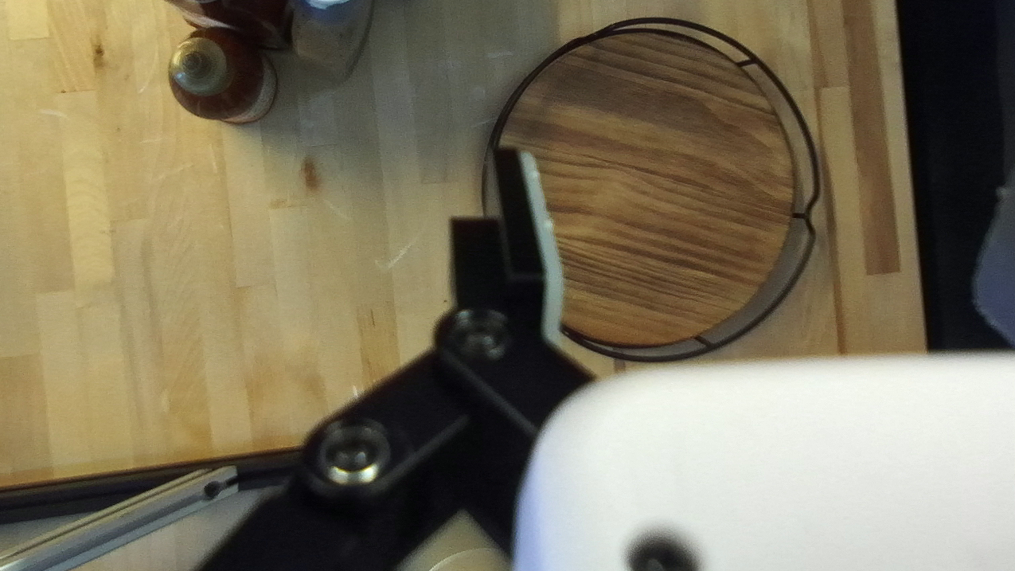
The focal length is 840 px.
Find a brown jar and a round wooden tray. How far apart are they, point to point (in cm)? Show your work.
Brown jar: at (224, 84), depth ≈ 46.7 cm
Round wooden tray: at (643, 116), depth ≈ 60.8 cm
Difference in the image plane ≈ 27.0 cm
Depth difference = 60.8 − 46.7 = 14.1 cm
Distance = √(difference in the image plane² + depth difference²) = √(27.0² + 14.1²) = 30.5 cm
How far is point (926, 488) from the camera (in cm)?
6.8
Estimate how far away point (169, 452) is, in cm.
60.7
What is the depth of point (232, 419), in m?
0.611
